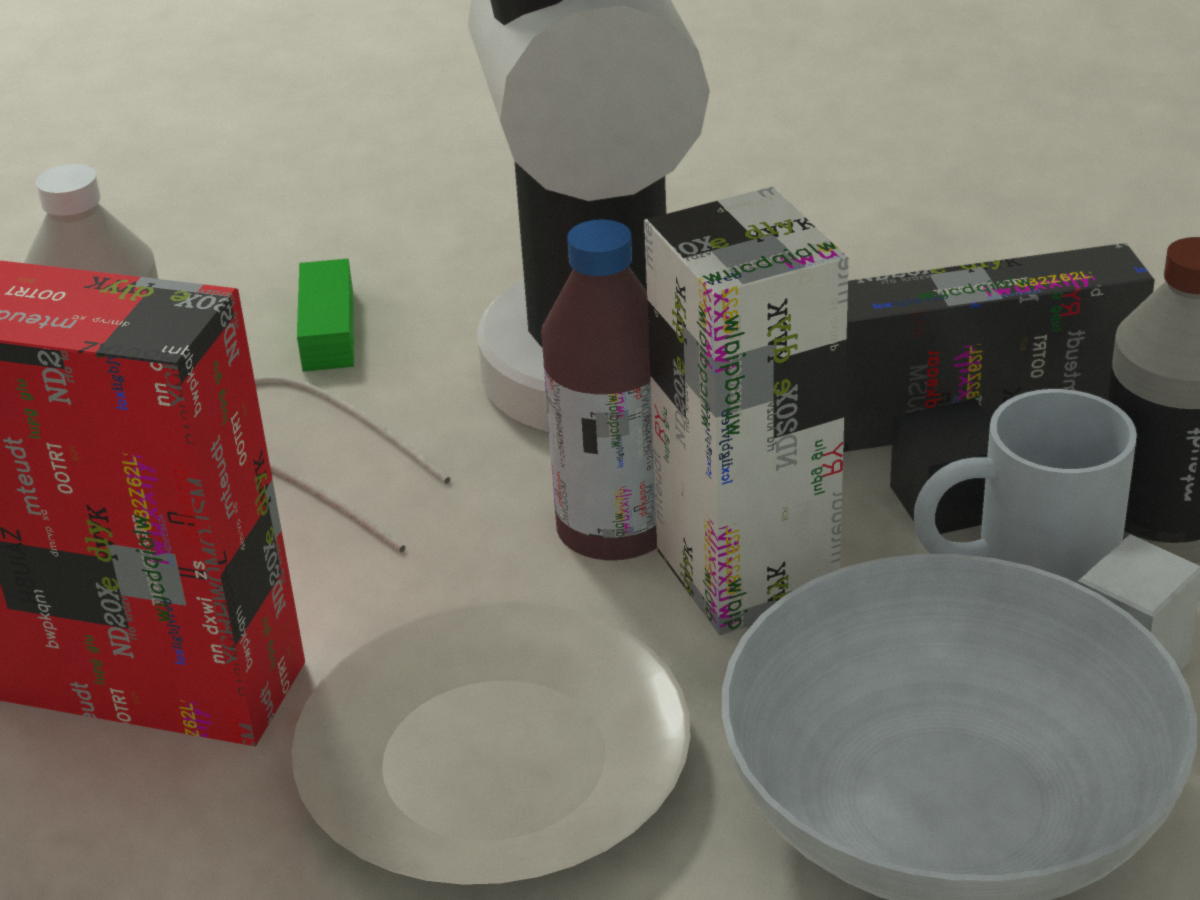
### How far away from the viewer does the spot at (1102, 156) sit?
134 centimeters

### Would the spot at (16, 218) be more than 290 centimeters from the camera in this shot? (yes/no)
no

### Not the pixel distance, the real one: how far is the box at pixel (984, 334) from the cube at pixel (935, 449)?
8 centimeters

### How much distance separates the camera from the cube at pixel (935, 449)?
102 centimeters

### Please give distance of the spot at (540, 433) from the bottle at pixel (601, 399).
16 centimeters

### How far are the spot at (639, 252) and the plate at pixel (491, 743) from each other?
30 centimeters

